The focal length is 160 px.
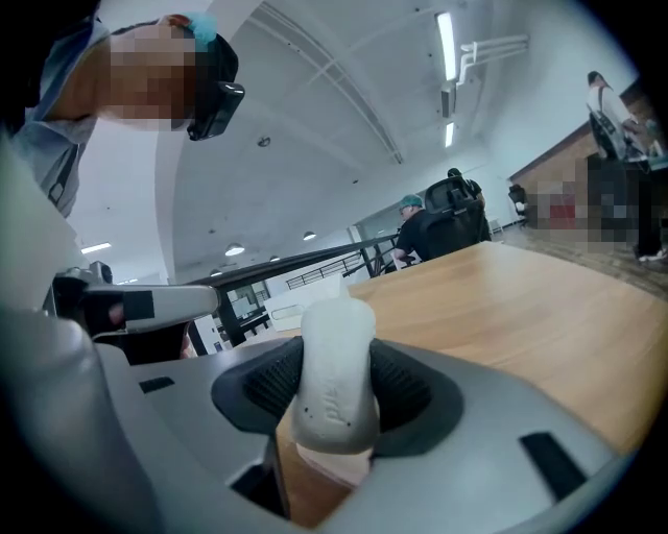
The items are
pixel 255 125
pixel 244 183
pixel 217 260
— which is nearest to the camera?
pixel 255 125

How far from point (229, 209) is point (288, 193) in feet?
6.066

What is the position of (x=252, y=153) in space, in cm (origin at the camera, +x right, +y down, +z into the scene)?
(-169.3, -223.6, 257.6)

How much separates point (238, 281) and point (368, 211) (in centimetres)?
593.6

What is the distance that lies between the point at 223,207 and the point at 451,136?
634.7 centimetres

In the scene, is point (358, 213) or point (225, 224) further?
point (358, 213)

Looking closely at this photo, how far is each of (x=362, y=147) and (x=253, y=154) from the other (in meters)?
2.754

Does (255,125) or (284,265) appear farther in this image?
(255,125)

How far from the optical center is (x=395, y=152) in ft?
13.204

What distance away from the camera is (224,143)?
2.028m

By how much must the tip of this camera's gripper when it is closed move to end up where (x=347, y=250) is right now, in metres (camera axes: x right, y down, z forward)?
(0.103, -0.175, 1.280)

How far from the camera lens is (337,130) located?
2.813 meters

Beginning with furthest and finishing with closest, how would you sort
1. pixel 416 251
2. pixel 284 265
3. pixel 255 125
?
pixel 255 125, pixel 416 251, pixel 284 265

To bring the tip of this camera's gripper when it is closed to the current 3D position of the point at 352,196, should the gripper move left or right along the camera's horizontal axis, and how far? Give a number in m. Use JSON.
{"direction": "right", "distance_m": 0.649}

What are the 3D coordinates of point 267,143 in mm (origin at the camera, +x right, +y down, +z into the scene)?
(-972, -1725, 1816)

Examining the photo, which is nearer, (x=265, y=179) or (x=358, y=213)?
(x=265, y=179)

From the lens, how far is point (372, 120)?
2.566m

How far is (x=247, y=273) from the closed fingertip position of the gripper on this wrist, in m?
0.660

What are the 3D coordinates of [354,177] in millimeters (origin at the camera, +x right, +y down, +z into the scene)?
(635, -3042, 5099)

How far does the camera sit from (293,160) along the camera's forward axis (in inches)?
129.27

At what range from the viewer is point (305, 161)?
3476mm

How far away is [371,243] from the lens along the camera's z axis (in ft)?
6.091

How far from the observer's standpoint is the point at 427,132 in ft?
10.786

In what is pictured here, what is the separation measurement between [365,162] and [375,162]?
0.376m

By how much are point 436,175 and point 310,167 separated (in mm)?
4051

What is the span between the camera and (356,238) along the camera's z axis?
5.985 meters
